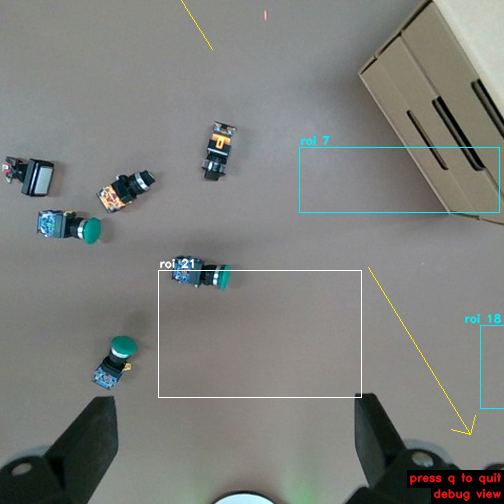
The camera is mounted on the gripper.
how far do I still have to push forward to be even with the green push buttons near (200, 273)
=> The green push buttons near (200, 273): 16.5 inches.
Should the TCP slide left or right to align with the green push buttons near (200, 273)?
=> Going by the photo, left.
